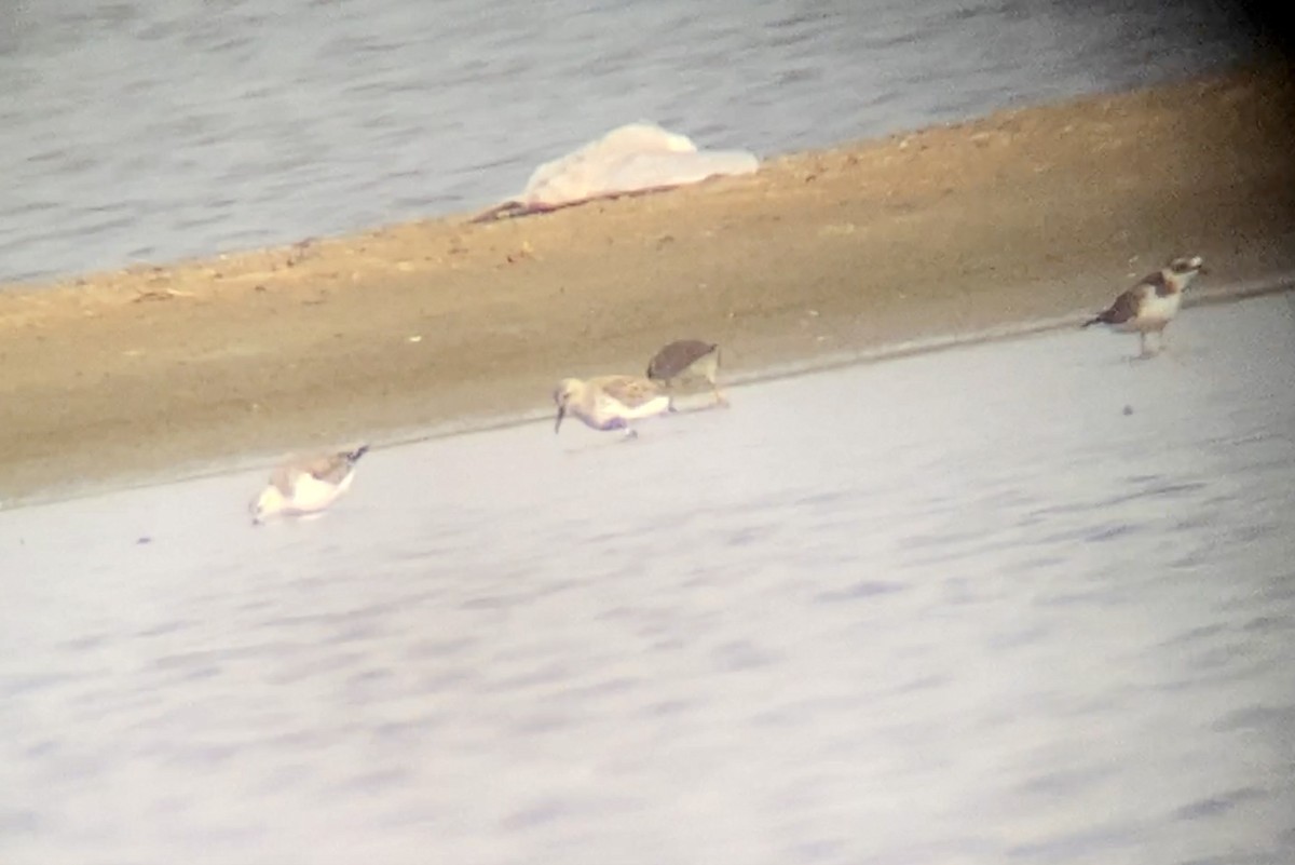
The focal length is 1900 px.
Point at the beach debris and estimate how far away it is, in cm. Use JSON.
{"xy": [622, 171], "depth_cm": 275.8}
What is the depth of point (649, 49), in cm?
282.7
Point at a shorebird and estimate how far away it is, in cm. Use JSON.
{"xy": [610, 402], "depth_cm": 268.0}
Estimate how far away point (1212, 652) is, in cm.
243.2
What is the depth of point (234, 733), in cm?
252.0
